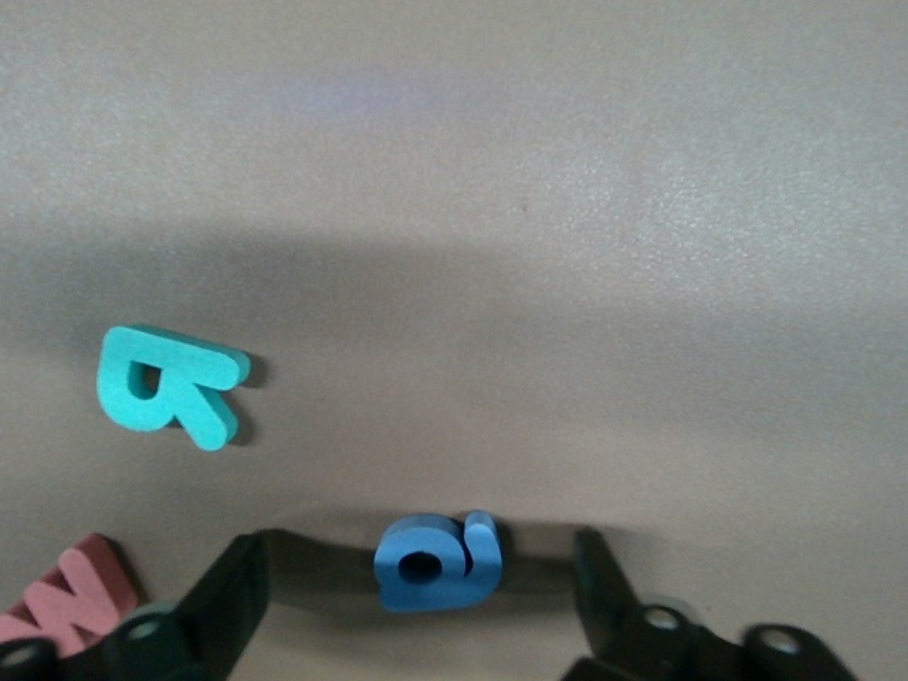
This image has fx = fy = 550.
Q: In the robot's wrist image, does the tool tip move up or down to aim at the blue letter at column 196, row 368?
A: up
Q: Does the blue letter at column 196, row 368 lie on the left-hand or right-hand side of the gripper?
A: left
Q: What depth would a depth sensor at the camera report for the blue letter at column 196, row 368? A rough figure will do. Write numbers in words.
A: one hundred thirty-six millimetres
